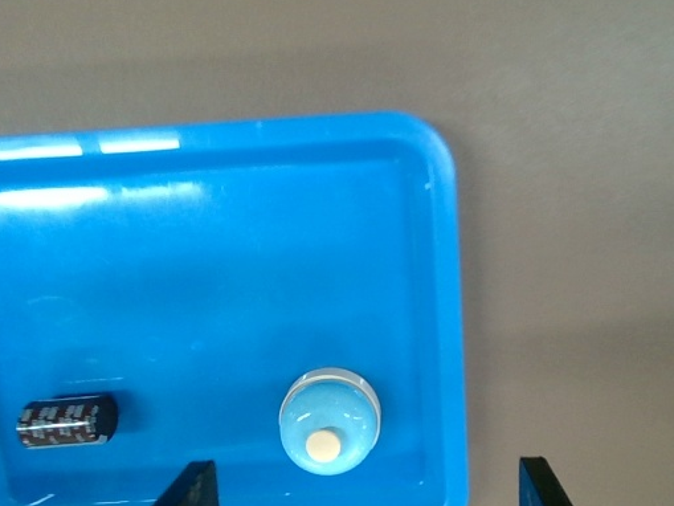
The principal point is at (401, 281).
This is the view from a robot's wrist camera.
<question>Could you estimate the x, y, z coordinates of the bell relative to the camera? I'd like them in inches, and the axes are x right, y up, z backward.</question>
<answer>(-1.7, -3.2, -11.8)</answer>
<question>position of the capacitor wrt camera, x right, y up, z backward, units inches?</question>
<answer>(-7.9, -3.3, -12.1)</answer>
